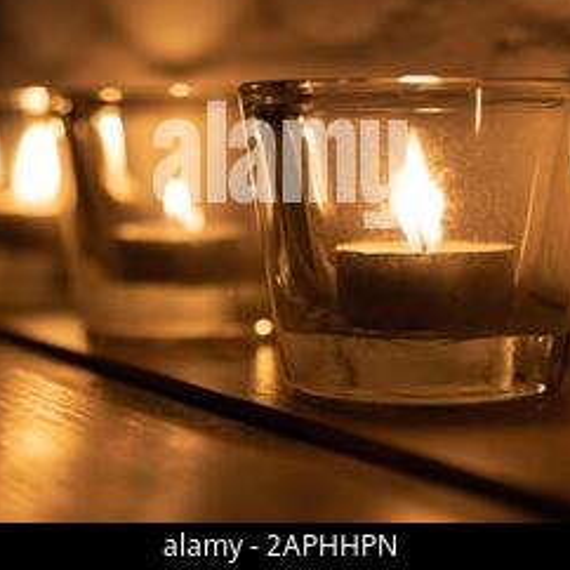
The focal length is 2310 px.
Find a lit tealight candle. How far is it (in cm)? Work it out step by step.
Location: (422, 267)
Opposite edges: (342, 243), (505, 312)
Apparent size = sqrt((505 - 342)^2 + (312 - 243)^2) = 177 px
Real size: about 3.7 cm
Distance from the camera = focal length * real size / apparent size = 2310 * 3.7 / 177 = 48.3 cm
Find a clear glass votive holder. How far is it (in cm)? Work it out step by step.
Location: (411, 234)
Opposite edges: (352, 81), (476, 401)
Apparent size = sqrt((476 - 352)^2 + (401 - 81)^2) = 343 px
Real size: about 7.3 cm
Distance from the camera = focal length * real size / apparent size = 2310 * 7.3 / 343 = 49.2 cm
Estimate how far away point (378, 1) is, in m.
0.632
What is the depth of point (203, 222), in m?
0.618
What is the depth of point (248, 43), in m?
0.697
